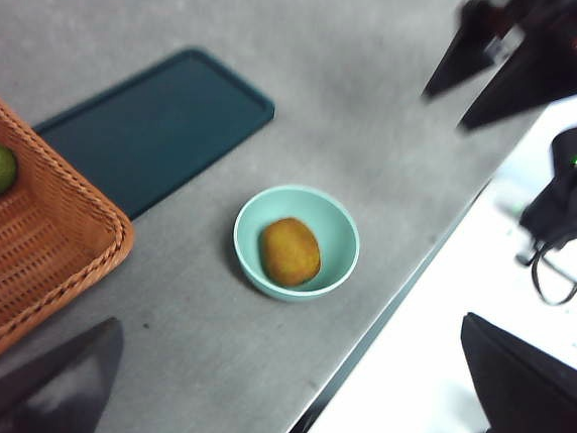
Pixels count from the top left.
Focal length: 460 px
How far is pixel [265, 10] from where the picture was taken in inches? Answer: Approx. 28.4 inches
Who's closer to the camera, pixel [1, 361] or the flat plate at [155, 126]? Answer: Pixel [1, 361]
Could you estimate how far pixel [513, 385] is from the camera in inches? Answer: Approx. 3.7 inches
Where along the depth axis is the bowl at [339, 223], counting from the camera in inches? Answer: Approx. 18.4 inches
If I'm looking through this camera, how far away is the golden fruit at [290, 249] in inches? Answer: Approx. 17.4 inches
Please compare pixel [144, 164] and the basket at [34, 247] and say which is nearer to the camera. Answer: The basket at [34, 247]
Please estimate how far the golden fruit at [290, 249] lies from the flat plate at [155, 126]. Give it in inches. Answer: Approx. 9.3 inches
